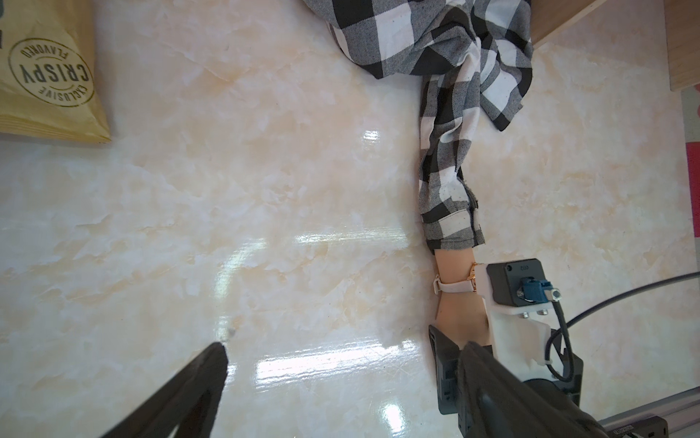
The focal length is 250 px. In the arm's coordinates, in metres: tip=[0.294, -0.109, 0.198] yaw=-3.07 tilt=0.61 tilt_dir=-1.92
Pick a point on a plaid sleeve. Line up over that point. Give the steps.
Plaid sleeve: pixel (453, 41)
Spot straight below the gripper: (302, 278)
Offset right in the picture ≈ 0.155 m
Offset up in the picture ≈ 0.241 m
Picture right, in the arm's axes = (cos(yaw), sin(yaw)) = (cos(-3.07), sin(-3.07)) = (-0.997, -0.072)
Picture up, in the arm's axes = (-sin(yaw), cos(yaw)) = (0.072, -0.997)
Move = offset right * picture right + offset up * picture up = 0.155 * (-0.997, -0.072) + 0.241 * (0.072, -0.997) = (-0.137, -0.251) m
Goal = tip + move = (0.294, -0.109) + (-0.137, -0.251) = (0.157, -0.360) m
Distance to move = sqrt((-0.137)^2 + (-0.251)^2) = 0.286 m
Lined up before the move (within 0.02 m)? 0.286 >= 0.02, so no
